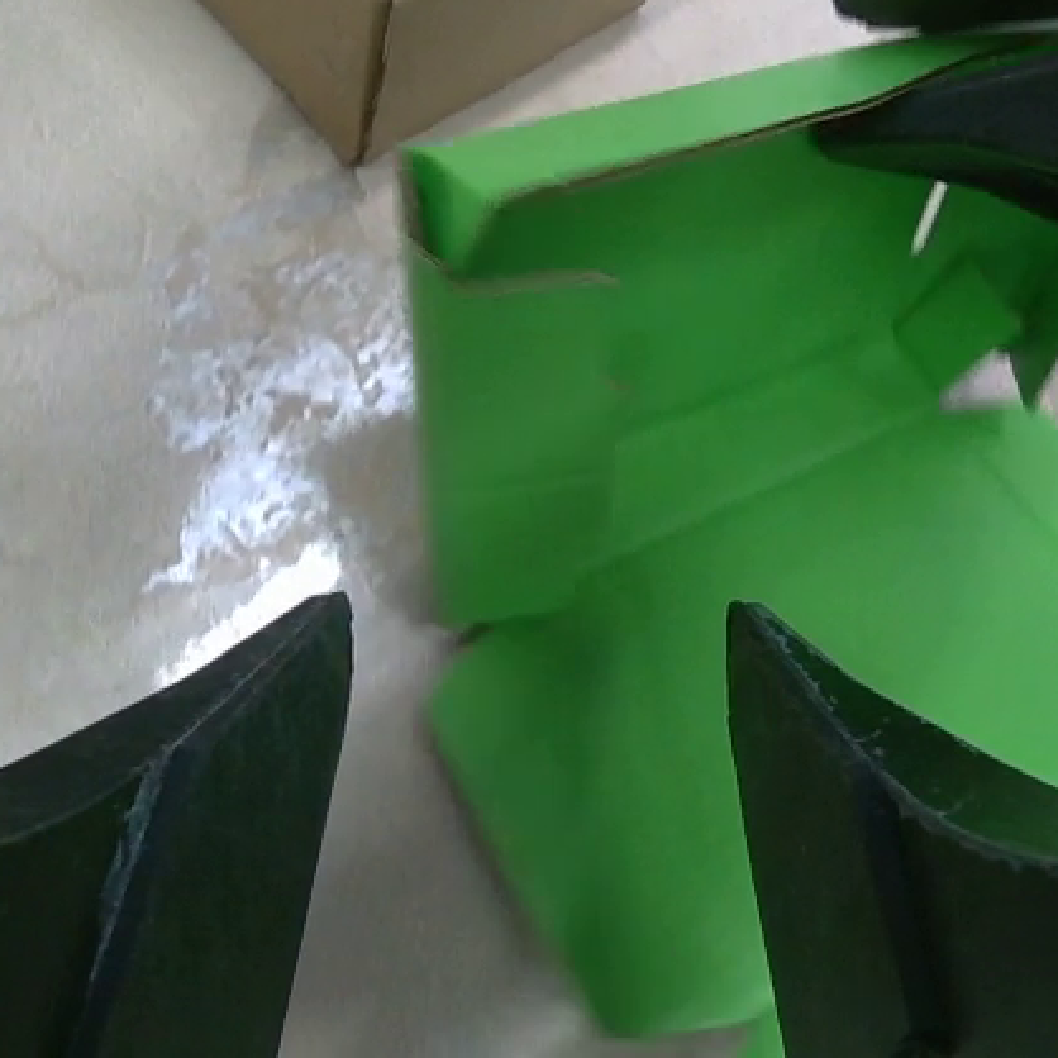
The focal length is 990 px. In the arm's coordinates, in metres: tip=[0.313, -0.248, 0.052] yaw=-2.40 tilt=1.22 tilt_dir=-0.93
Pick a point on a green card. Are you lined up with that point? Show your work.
Green card: at (689, 337)
Spot straight below the gripper: (486, 661)
Offset right in the picture ≈ 0.033 m
Offset up in the picture ≈ 0.059 m
Picture right, in the arm's axes = (cos(yaw), sin(yaw)) = (cos(-2.40), sin(-2.40)) = (-0.737, -0.675)
Picture up, in the arm's axes = (-sin(yaw), cos(yaw)) = (0.675, -0.737)
Move = offset right * picture right + offset up * picture up = 0.033 * (-0.737, -0.675) + 0.059 * (0.675, -0.737) = (0.016, -0.066) m
Target = tip + move = (0.313, -0.248) + (0.016, -0.066) = (0.329, -0.314) m
Length of the move = sqrt(0.016^2 + (-0.066)^2) = 0.068 m
Lined up (within 0.02 m)? 0.068 >= 0.02, so no
